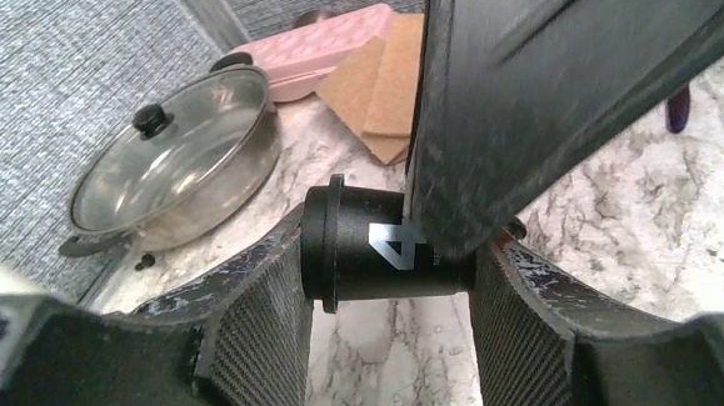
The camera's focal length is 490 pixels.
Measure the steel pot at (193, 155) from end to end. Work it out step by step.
Physical span ~ 24.0 cm
Opposite edges: (75, 232), (272, 108)
Span in pixels = sqrt((272 - 75)**2 + (232 - 108)**2) = 233 px
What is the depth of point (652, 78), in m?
0.078
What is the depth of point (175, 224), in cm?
50.0
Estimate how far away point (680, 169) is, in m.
0.356
